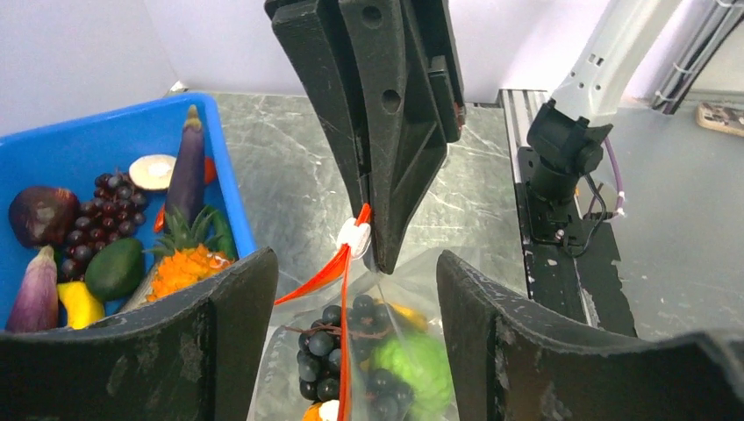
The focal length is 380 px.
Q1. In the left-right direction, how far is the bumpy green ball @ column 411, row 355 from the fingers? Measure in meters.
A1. Right by 0.050m.

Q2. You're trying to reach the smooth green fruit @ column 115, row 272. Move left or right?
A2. Left.

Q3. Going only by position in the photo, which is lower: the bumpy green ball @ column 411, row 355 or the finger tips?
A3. The bumpy green ball @ column 411, row 355.

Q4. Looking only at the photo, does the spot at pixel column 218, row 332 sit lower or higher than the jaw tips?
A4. Lower.

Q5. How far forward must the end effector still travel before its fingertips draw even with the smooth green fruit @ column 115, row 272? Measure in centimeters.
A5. 14.2cm.

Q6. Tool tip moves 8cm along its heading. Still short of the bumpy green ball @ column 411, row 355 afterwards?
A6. No.

